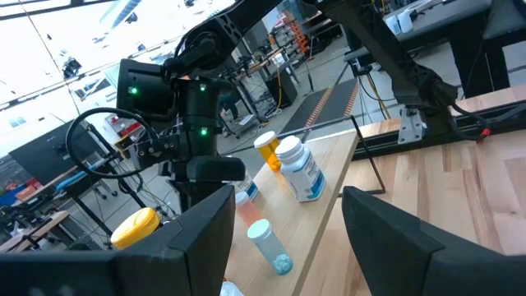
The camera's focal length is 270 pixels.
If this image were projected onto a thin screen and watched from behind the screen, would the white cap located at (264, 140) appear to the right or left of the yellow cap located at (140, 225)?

left

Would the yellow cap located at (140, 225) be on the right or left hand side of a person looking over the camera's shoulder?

left

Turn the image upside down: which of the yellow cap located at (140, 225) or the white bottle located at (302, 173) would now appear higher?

the yellow cap

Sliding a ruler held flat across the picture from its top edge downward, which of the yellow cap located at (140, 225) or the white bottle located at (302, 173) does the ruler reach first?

the white bottle

